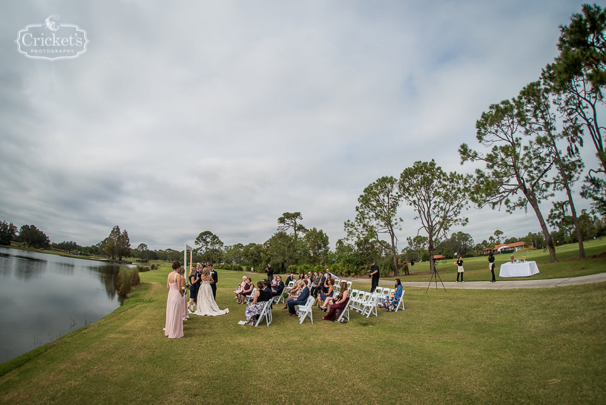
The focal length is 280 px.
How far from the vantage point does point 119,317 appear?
9539 millimetres

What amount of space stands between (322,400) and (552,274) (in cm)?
1771

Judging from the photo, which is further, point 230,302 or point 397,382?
point 230,302

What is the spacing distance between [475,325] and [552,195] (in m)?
22.3

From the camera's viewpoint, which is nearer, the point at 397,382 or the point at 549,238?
the point at 397,382

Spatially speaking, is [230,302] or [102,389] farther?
[230,302]

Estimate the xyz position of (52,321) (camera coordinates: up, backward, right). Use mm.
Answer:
(-4693, -11070, -9897)

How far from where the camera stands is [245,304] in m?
12.7

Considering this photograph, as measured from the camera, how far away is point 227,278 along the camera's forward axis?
29547 mm

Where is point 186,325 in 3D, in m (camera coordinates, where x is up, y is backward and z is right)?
(-3.73, -8.49, -3.53)

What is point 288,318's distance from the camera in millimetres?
9680

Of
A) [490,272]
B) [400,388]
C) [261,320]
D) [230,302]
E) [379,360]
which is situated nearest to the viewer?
[400,388]

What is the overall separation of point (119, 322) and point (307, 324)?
19.1 feet

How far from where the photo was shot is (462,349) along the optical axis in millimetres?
5648

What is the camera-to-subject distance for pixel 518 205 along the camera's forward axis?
22859 mm

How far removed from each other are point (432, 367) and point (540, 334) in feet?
9.91

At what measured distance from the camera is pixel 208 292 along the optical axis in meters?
10.3

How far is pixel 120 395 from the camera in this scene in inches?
156

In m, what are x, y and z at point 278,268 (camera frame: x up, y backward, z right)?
(-10.80, -46.06, -4.10)

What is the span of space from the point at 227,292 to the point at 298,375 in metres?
13.7

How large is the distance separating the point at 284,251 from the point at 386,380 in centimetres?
4362

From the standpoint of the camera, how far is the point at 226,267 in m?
52.5

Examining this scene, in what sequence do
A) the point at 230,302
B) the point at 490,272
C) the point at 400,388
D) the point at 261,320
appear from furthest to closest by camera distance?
1. the point at 490,272
2. the point at 230,302
3. the point at 261,320
4. the point at 400,388
